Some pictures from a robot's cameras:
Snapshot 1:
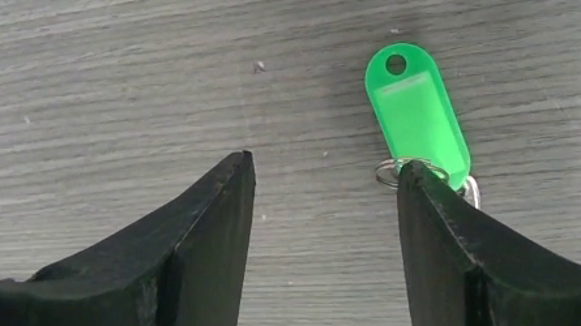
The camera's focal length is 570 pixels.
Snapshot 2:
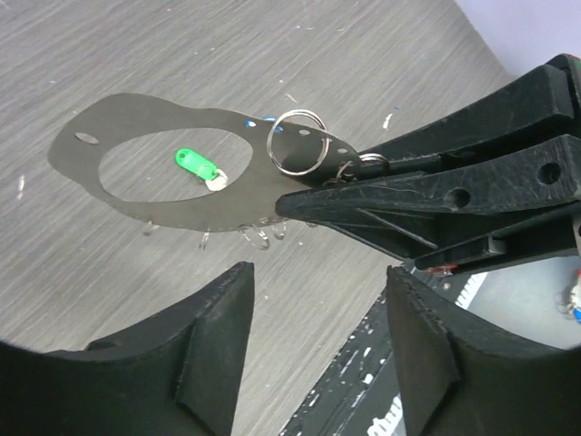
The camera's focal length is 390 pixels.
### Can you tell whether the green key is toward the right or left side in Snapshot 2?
Left.

